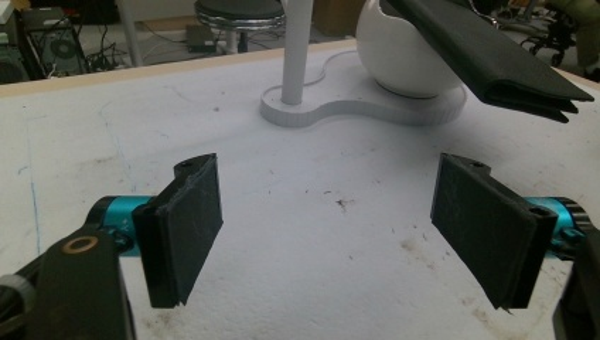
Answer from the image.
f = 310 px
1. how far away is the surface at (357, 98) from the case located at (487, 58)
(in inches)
Estimated: 4.9 in.
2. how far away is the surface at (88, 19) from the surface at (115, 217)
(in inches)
Estimated: 101.3 in.
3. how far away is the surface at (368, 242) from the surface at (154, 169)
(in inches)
Estimated: 6.3 in.
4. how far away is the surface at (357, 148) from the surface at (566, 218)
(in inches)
Estimated: 7.9 in.
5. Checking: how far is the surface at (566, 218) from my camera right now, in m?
Its depth is about 0.076 m.
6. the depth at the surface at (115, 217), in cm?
I'd estimate 7.7 cm.
